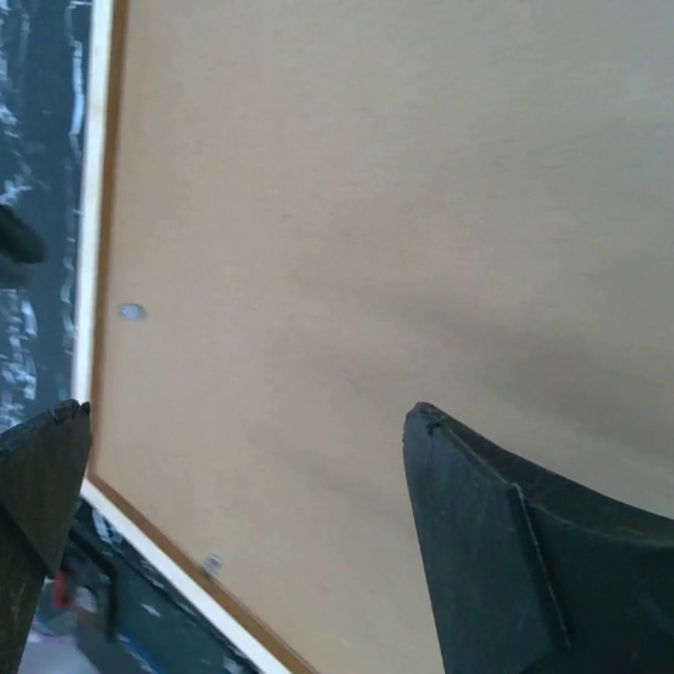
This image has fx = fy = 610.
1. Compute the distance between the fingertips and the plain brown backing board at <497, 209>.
About 0.102m.
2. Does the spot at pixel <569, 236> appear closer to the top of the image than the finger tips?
Yes.
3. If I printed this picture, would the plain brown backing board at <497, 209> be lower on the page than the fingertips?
No.
